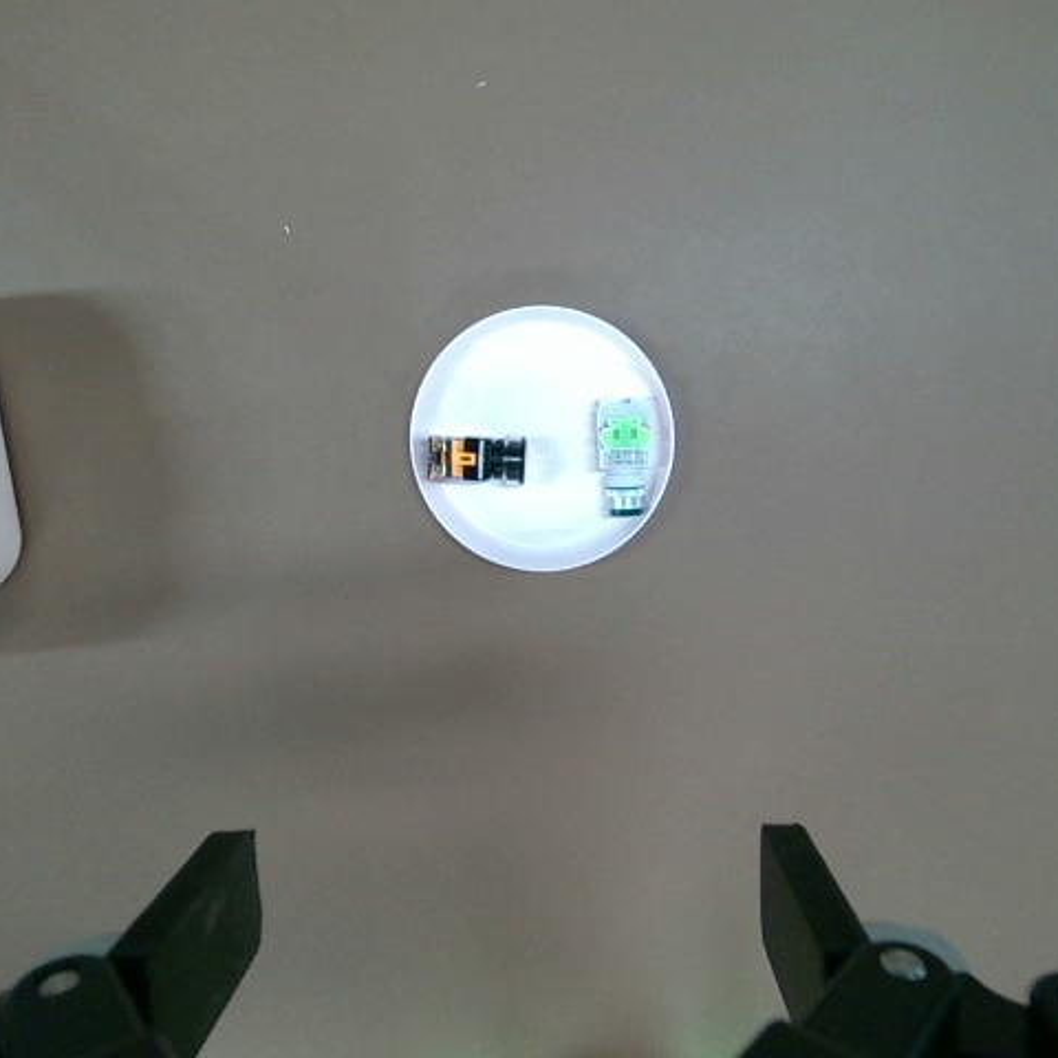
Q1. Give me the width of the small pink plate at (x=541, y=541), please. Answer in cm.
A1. 18.5 centimeters

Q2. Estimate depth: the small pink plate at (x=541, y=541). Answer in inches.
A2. 24.2 inches

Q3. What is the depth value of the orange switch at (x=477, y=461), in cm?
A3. 57.8 centimeters

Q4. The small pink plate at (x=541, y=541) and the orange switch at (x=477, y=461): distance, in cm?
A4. 7.8 centimeters

